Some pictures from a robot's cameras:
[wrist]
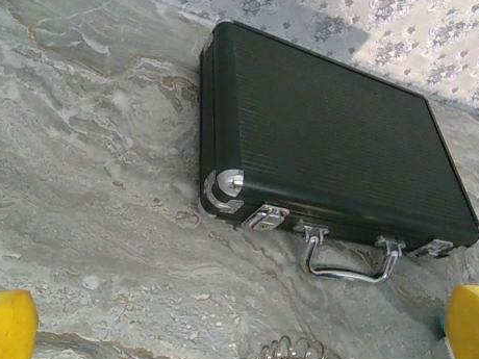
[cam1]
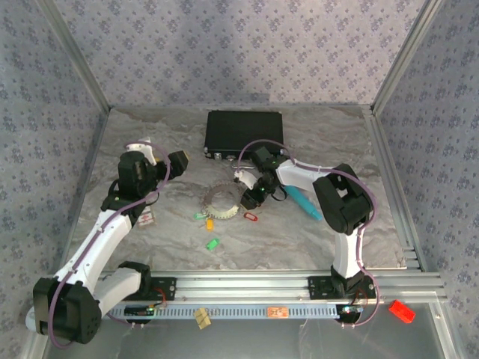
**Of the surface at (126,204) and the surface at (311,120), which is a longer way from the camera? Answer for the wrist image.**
the surface at (311,120)

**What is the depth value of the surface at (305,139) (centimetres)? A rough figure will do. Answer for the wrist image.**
37 cm

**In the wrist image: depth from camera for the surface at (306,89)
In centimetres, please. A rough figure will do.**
41 cm

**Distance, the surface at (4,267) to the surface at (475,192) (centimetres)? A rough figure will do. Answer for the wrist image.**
59 cm

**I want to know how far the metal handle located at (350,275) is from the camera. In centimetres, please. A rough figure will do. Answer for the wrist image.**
39 cm

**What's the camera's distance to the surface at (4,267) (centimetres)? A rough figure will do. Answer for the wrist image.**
27 cm

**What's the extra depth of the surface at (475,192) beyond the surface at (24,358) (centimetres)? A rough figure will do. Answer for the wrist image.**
50 cm

